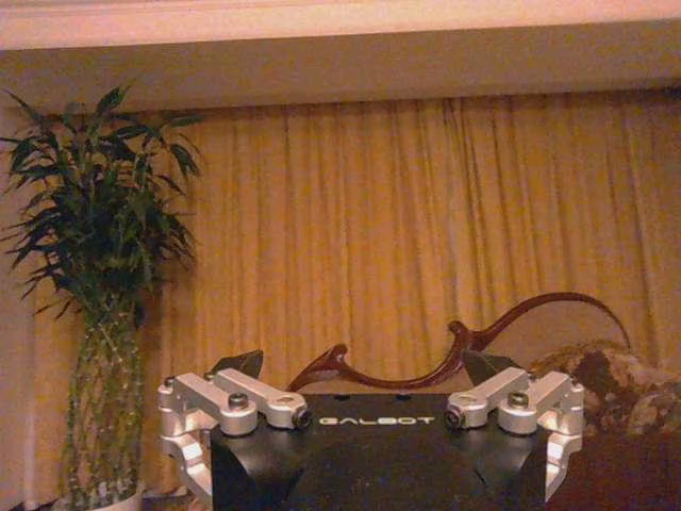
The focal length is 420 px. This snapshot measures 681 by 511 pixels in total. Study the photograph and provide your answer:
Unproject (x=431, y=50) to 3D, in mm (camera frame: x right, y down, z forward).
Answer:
(430, -1005, 2000)

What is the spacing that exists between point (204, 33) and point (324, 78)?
0.647m

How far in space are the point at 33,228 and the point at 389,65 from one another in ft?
5.947

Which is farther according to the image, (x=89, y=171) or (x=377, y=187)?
(x=377, y=187)

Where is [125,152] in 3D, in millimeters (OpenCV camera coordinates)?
(-1035, -512, 1988)

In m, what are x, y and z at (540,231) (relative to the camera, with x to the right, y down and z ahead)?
(1.220, -0.176, 2.569)

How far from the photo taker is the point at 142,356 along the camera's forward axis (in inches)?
95.17

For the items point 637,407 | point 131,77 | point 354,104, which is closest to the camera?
point 637,407

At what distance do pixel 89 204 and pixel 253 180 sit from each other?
1011 millimetres

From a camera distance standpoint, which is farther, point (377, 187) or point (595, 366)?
point (377, 187)

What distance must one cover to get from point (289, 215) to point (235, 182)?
1.295 feet

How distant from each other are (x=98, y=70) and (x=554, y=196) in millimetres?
2626

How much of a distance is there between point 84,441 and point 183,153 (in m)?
1.378

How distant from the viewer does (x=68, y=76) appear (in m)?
2.056

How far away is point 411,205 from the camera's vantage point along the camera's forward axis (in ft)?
8.385

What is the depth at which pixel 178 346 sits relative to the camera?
2448 mm

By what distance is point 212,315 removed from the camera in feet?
8.138

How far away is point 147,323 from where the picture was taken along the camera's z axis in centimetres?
242.6

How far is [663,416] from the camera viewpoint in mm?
1361

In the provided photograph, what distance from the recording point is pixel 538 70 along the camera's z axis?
2.275 m

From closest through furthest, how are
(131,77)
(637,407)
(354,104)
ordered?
(637,407)
(131,77)
(354,104)

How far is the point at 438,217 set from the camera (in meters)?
2.549

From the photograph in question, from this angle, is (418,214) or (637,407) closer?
(637,407)
